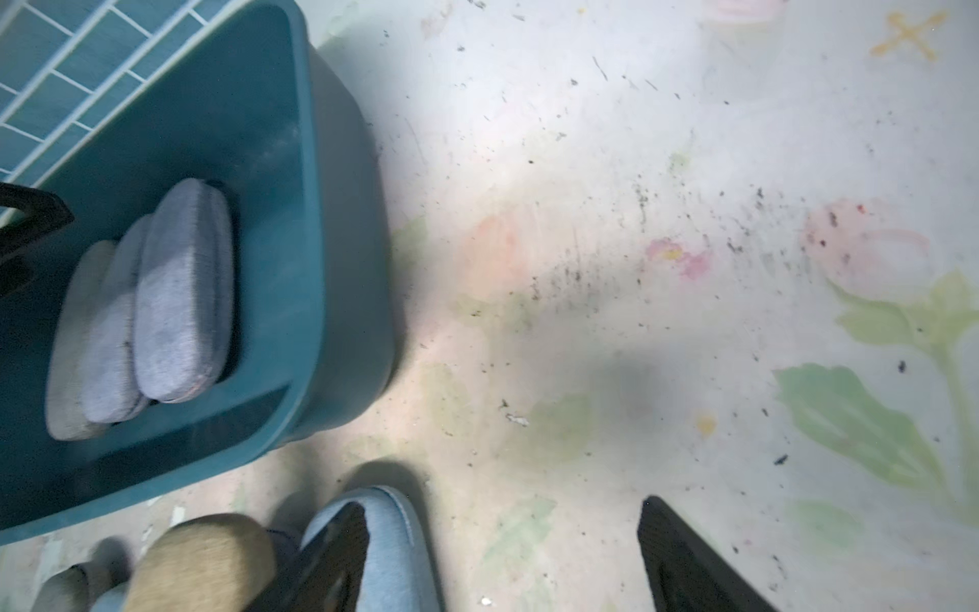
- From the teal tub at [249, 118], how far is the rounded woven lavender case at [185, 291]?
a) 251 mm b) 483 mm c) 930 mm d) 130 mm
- d
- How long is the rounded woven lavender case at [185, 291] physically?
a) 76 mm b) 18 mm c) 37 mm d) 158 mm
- d
